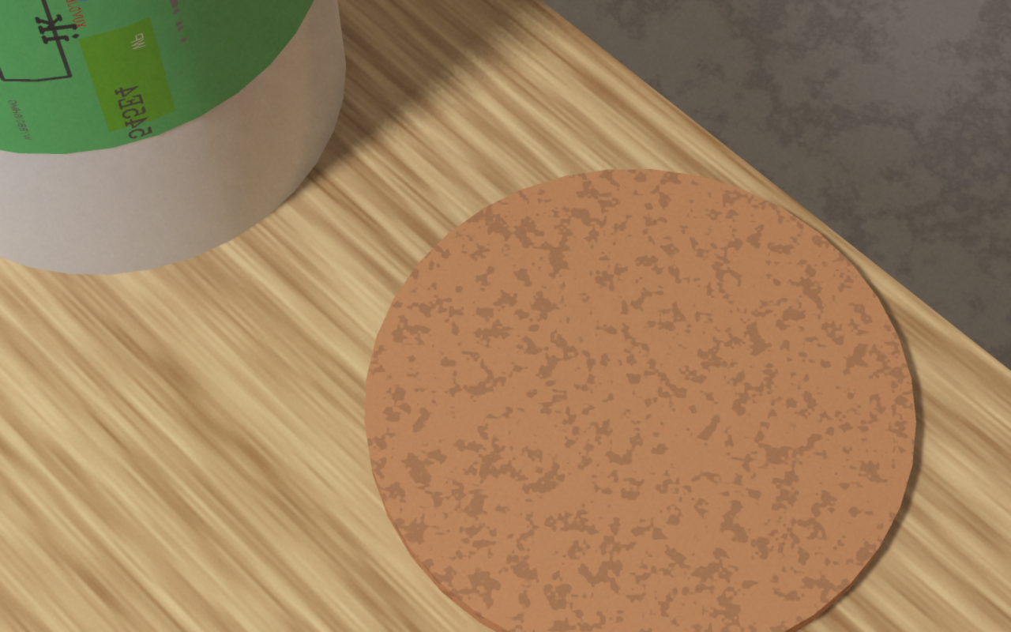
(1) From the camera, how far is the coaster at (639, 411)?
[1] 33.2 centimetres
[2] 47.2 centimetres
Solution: 1
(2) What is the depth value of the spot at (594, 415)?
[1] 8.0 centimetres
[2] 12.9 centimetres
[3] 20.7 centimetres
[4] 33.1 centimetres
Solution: 4
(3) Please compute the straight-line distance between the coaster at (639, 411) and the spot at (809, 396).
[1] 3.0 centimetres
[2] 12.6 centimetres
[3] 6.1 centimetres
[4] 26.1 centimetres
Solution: 1
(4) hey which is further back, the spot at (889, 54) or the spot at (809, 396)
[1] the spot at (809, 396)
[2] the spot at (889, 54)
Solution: 2
